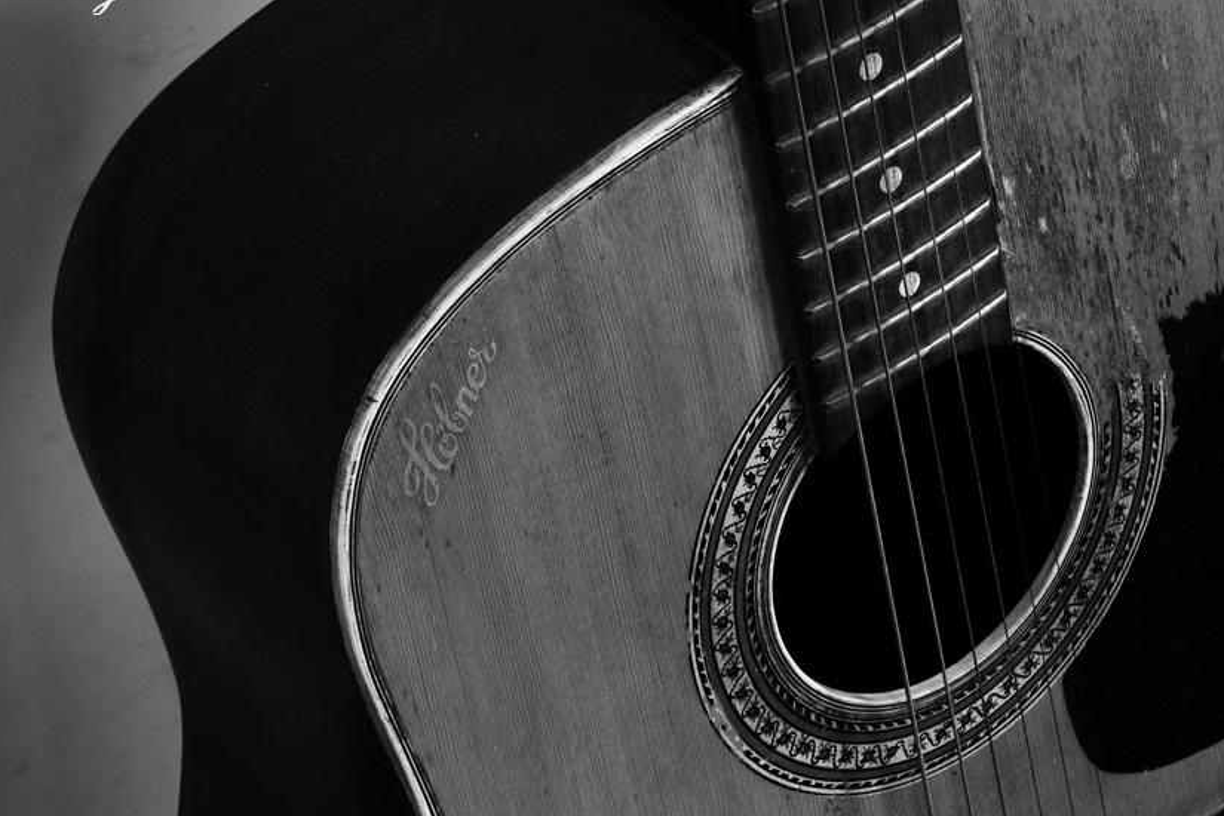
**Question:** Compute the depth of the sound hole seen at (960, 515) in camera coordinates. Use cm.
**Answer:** Approximately 69.4 centimetres.

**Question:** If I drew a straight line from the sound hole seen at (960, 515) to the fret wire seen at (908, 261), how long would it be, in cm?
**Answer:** Approximately 8.4 centimetres.

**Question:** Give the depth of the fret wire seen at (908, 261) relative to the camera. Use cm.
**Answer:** Approximately 64.4 centimetres.

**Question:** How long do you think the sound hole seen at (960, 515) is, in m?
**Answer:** Approximately 0.105 metres.

